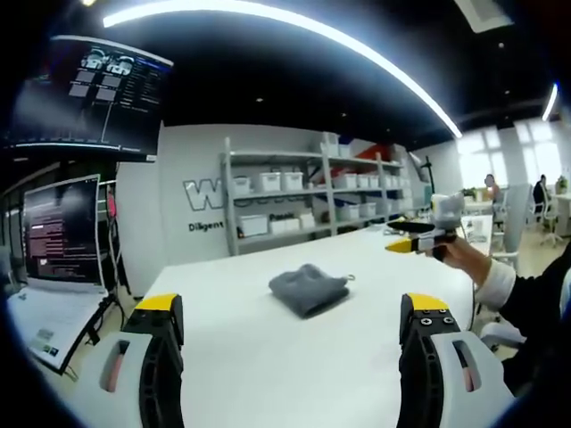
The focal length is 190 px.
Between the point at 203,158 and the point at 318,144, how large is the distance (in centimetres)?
202.1

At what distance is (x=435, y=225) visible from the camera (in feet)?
0.997

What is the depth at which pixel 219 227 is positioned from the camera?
271.3cm

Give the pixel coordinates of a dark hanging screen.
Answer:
(88, 94)

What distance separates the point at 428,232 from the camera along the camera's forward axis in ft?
0.980

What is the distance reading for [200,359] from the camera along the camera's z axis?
24.2 cm

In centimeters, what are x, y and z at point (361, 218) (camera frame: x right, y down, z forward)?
(128.5, 10.5, 318.1)

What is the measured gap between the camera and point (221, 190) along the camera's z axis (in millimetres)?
2767

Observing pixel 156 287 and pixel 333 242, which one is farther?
pixel 333 242

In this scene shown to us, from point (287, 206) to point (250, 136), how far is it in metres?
1.376

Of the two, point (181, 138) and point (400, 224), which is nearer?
point (400, 224)

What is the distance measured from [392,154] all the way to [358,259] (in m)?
5.054

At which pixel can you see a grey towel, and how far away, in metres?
(307, 287), 0.465 metres

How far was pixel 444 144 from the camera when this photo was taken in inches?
167.25

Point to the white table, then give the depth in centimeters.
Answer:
[240, 356], 26.5 centimeters

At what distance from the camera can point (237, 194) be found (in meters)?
2.368

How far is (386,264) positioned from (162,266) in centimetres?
260.2

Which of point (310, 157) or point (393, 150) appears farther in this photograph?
point (393, 150)

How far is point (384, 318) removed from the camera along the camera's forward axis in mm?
323

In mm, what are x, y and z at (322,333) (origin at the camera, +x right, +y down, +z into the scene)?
(68, 243, 324)

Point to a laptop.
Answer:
(59, 236)
